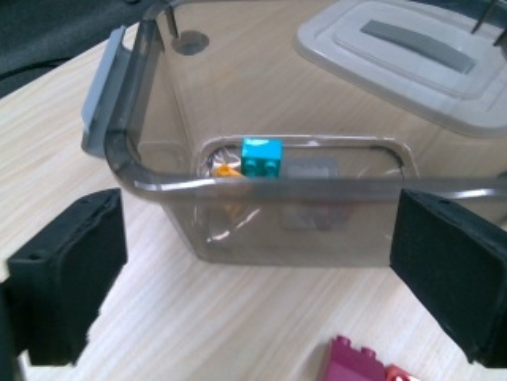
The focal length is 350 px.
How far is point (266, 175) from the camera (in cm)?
28.3
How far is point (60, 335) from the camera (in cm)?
6.7
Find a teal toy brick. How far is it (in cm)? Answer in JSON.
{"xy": [260, 150], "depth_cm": 27.4}
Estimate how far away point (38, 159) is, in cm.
32.4
